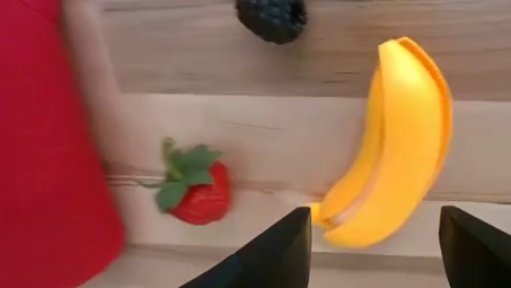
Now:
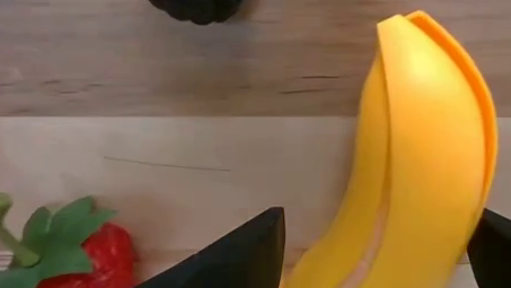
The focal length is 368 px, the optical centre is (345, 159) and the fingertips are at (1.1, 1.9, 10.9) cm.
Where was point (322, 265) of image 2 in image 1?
[342, 189]
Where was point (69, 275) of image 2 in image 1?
[203, 184]
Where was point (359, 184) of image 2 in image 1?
[365, 138]
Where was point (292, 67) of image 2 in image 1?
[330, 66]
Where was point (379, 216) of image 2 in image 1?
[375, 166]
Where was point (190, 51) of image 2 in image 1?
[269, 56]
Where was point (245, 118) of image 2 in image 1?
[300, 97]
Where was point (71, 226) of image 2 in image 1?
[197, 160]
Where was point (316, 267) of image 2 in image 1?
[338, 192]
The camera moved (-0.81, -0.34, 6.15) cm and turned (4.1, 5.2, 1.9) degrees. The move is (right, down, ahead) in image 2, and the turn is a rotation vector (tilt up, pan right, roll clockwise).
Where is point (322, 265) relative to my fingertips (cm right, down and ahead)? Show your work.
Same point in image 1: (342, 189)
Lens distortion: small
With the camera's turn undone = (342, 189) rotated by (-4.1, -5.2, -1.9) degrees = (310, 217)
Parallax in y = 217 - 265 = -48 px
Pixels from centre = 217 - 159 = 58 px
Depth = (focal length × move down - pixels from centre × move ahead) / parallax = (368 × (-0.34) - 58 × 6.15) / (-48) = (-125.12 - 356.7) / (-48) = -481.82 / (-48) = 10.0 cm
Right of the camera = (x - centre x) × depth / focal length = (322 - 345) × 10.0 / 368 = -0.6 cm
Down from the camera = (y - centre y) × depth / focal length = (265 - 159) × 10.0 / 368 = 2.9 cm
From the fingertips = (right, down, depth) - fingertips = (-0.6, 2.9, 10.0) - (1.1, 1.9, 10.9) = (-1.7, 1.0, -0.9) cm
Is that point where the fingertips would close? yes
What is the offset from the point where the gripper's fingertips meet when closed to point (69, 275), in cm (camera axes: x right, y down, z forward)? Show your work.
Same point in image 1: (203, 184)
Lens distortion: small
With the camera's turn undone = (203, 184) rotated by (-4.1, -5.2, -1.9) degrees = (163, 218)
Parallax in x = 163 - 69 = 94 px
Pixels from centre = 163 - 345 = -182 px
Depth = (focal length × move right - pixels from centre × move ahead) / parallax = (368 × (-0.81) - (-182) × 6.15) / 94 = (-298.08 - (-1119.3)) / 94 = 821.22 / 94 = 8.7 cm
Right of the camera ≈ -6.7 cm
Down from the camera ≈ 2.8 cm
From the fingertips = (right, down, depth) - fingertips = (-6.7, 2.8, 8.7) - (1.1, 1.9, 10.9) = (-7.8, 0.9, -2.2) cm
Is that point where the fingertips would close? no
